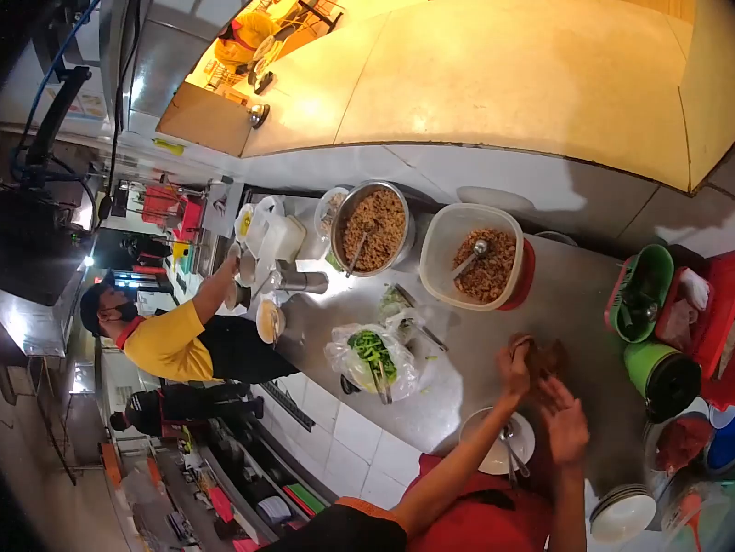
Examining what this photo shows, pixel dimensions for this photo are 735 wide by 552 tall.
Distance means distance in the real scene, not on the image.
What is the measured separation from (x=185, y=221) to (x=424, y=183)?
2193 mm

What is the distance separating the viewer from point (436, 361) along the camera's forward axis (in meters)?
0.649

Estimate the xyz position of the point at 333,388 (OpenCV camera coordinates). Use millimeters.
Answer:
(-114, 362, 861)

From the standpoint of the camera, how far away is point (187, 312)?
808 mm

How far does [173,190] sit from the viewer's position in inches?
74.10

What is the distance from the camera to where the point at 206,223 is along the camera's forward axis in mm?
1719

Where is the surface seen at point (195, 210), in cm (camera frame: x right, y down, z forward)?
(-145.9, -55.1, 202.9)

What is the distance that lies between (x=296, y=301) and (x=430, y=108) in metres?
0.807

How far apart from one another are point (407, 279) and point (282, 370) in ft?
7.118

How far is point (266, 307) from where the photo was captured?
1.044 metres

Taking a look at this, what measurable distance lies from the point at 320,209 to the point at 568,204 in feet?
2.212

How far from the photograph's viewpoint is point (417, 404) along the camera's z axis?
2.150ft

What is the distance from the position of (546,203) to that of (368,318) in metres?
0.533

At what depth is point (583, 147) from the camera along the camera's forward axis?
225mm

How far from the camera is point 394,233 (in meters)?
0.665

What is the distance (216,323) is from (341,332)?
2.258m

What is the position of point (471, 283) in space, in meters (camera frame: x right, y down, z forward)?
(0.204, 0.014, 0.530)

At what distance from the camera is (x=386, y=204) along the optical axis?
0.684 metres
